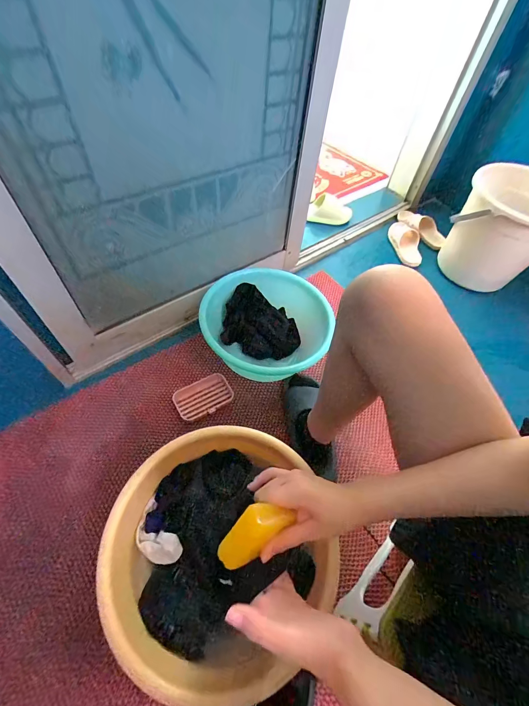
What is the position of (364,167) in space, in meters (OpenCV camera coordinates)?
(0.417, -0.776, 1.274)

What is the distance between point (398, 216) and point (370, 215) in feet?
0.364

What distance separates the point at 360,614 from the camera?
18.43 inches

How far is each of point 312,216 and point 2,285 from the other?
3.009 feet

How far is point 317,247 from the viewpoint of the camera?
102.2 centimetres

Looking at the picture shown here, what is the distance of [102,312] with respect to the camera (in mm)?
653

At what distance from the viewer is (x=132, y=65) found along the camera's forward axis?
424 millimetres

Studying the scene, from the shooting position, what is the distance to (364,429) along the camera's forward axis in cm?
49.6

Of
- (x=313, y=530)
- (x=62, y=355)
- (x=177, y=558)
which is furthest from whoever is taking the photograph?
(x=62, y=355)

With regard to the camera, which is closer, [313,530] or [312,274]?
[313,530]

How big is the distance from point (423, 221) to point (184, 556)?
1.207 metres

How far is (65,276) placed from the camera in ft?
1.822

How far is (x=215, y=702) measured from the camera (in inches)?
14.90

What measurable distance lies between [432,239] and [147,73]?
3.302 feet

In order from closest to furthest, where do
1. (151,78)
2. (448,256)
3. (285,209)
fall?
1. (151,78)
2. (285,209)
3. (448,256)

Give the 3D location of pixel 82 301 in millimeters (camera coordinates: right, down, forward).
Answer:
(-364, -103, 610)

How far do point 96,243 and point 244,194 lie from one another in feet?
1.133

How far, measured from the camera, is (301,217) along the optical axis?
105.3 centimetres

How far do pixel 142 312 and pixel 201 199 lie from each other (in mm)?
287

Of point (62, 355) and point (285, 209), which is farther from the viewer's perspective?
point (285, 209)

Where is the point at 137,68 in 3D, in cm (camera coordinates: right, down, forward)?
(-17.8, -39.8, 42.8)

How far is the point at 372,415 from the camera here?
474 millimetres

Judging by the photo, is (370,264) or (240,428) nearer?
(240,428)
